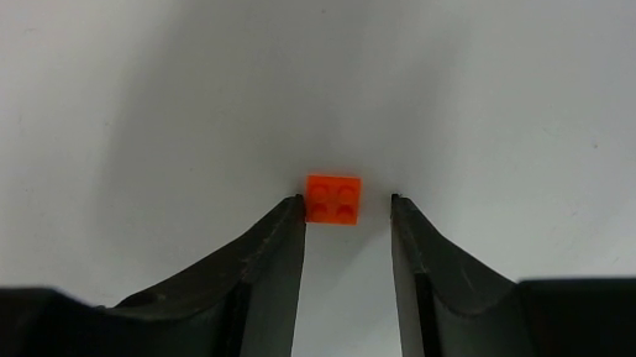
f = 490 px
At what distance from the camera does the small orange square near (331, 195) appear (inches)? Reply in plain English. Estimated at 5.8 inches.
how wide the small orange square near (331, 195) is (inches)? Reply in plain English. It's about 0.6 inches across.
